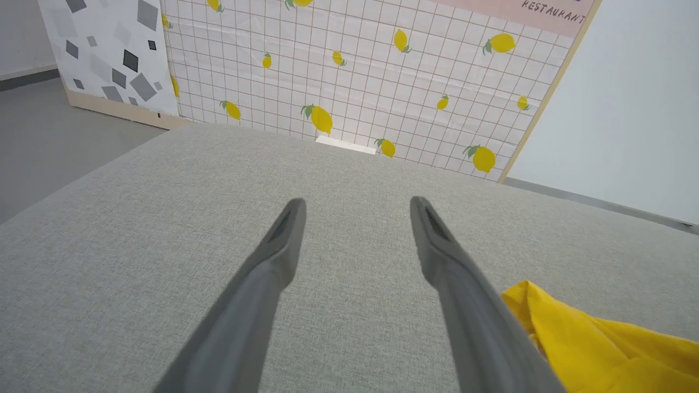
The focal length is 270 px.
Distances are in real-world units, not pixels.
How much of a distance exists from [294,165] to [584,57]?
1045mm

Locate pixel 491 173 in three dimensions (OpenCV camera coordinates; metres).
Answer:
(0.510, -0.049, 0.951)

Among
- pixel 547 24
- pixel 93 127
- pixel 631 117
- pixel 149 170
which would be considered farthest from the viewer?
pixel 93 127

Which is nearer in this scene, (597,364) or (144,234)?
(597,364)

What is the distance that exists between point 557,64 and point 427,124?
395 mm

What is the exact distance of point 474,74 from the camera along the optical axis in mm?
793

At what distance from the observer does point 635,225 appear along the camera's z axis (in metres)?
0.424

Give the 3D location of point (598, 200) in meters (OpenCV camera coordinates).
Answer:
(1.075, 0.055, 1.112)

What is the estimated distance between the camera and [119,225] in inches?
9.64

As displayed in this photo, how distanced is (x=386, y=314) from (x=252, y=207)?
6.86 inches

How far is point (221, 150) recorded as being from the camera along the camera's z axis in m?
0.384

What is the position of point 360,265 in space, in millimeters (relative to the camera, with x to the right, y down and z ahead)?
(10, 72, 246)

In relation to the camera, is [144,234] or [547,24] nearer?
[144,234]

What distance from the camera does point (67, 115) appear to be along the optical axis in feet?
3.460

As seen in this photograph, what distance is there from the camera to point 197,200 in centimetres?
28.7

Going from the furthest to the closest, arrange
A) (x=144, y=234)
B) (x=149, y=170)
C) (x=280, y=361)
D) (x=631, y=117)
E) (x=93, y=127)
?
(x=93, y=127)
(x=631, y=117)
(x=149, y=170)
(x=144, y=234)
(x=280, y=361)

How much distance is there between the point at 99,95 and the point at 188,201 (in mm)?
1201

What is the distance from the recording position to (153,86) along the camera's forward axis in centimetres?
97.5

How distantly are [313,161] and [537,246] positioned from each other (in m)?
0.309

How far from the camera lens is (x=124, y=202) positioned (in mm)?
272

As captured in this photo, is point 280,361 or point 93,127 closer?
point 280,361

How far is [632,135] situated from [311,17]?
1219mm

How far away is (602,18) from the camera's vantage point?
772 mm
